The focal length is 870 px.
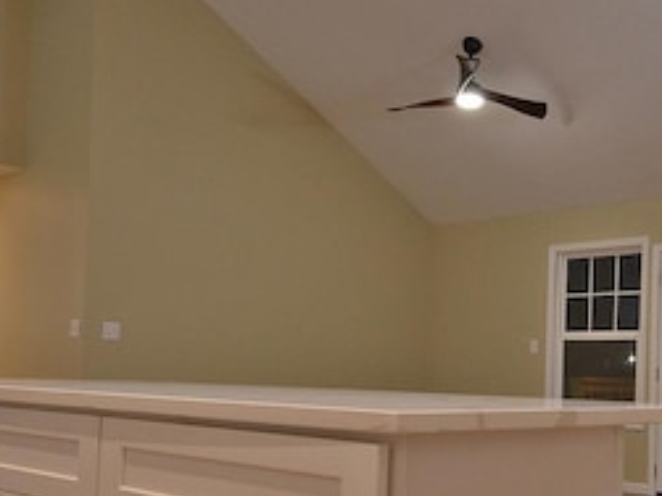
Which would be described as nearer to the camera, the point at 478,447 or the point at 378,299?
the point at 478,447

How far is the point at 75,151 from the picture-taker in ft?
20.8

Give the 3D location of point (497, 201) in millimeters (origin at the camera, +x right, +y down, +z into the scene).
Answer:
(1516, -411, 7809)

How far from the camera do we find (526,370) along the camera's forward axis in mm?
7582

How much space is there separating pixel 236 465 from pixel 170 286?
17.4 ft

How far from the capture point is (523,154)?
279 inches

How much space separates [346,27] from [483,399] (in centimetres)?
535

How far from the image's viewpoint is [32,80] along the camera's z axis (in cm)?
685

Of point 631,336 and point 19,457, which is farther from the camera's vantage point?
point 631,336

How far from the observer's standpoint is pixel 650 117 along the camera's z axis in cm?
611

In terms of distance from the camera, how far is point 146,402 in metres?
1.53

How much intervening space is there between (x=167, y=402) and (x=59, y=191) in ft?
17.2

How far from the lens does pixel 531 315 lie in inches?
300

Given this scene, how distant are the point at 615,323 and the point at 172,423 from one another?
20.3ft

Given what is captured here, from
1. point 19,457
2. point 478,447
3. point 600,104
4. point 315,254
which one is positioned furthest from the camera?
point 315,254

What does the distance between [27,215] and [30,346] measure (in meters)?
0.96

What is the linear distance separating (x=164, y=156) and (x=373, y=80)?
171 centimetres

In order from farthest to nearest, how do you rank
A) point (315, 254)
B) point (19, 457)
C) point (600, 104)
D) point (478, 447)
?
point (315, 254), point (600, 104), point (19, 457), point (478, 447)

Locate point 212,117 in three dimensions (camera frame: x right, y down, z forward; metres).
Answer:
(-0.85, -0.96, 6.94)

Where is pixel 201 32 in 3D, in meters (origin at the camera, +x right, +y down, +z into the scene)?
(-0.91, -1.57, 6.94)

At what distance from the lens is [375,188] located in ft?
26.5

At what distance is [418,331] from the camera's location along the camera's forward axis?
835cm

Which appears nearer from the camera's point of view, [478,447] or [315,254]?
[478,447]
